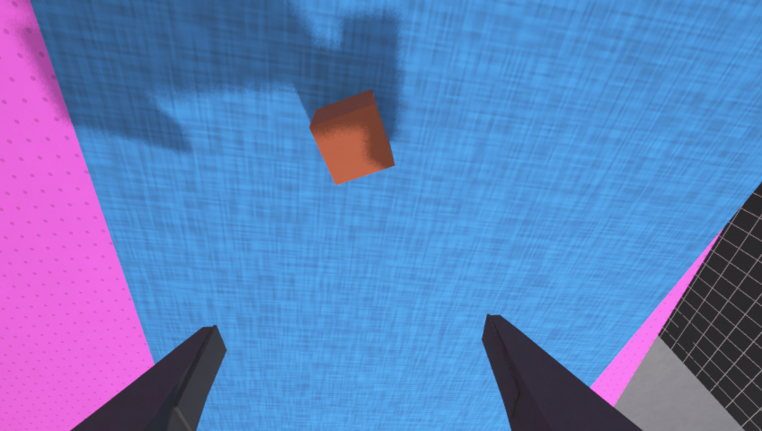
### Which direction and how far sideways to align the fingertips with the spot at pixel [150, 321]?
164mm to the left to line up with the spot at pixel [150, 321].

### What planar move lines the claw up with the cube, no forward motion?
Move 1mm to the left and 55mm up.

### Figure out the distance from the fingertips to the spot at pixel [524, 176].
Looks like 146mm.

### Whether the spot at pixel [722, 127] is to the gripper's right. Return a boolean.
true

### How far to go forward till I'm level with the cube?
Roughly 66mm ahead of the tips.

